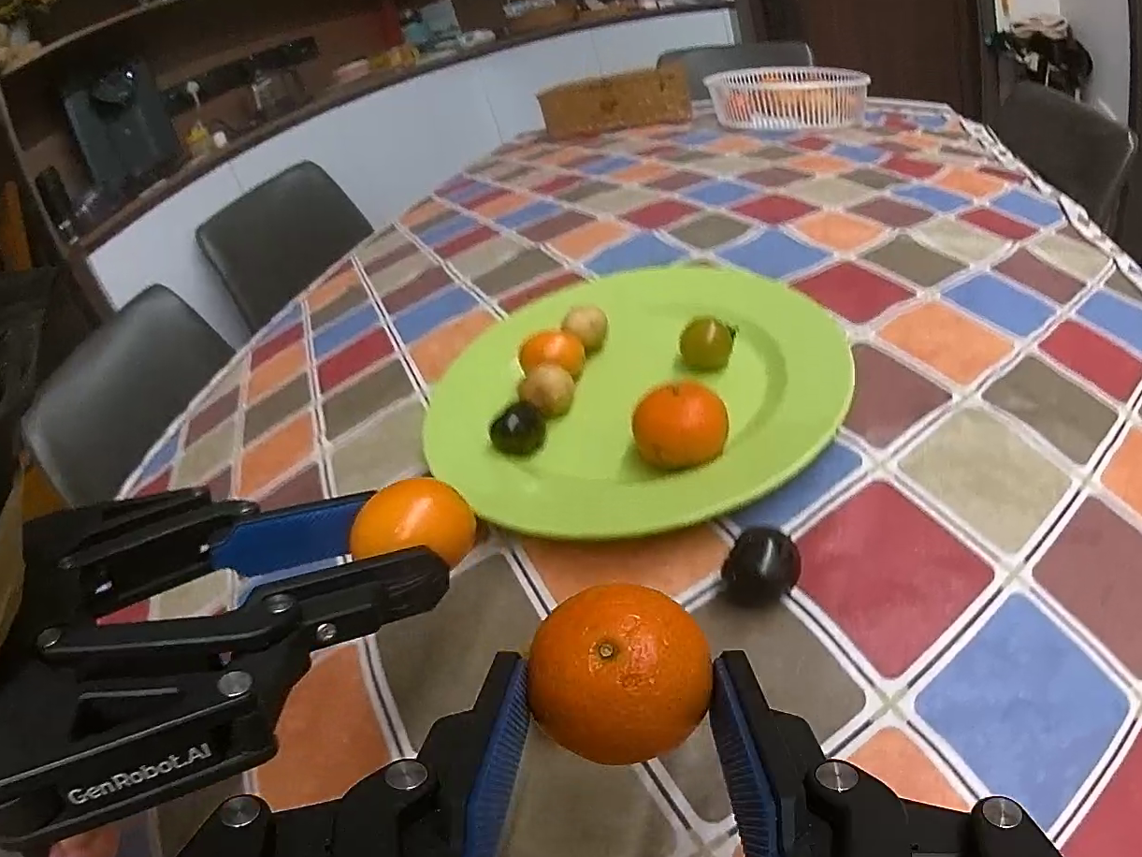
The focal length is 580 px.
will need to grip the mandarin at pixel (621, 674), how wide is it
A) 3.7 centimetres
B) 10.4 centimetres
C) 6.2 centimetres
A) 3.7 centimetres
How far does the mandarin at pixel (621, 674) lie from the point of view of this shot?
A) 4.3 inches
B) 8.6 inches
A) 4.3 inches
